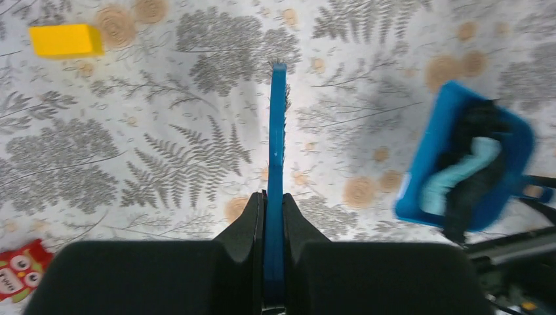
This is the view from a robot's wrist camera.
Q: For a 4 centimeters opening, is the yellow cube narrow enough? Yes or no?
A: yes
Q: distance from camera to the red robot toy? Answer in centimetres.
A: Around 30.3 centimeters.
Q: What is the distance between the camera and the yellow cube? Answer in centimetres.
A: The depth is 25.7 centimeters.
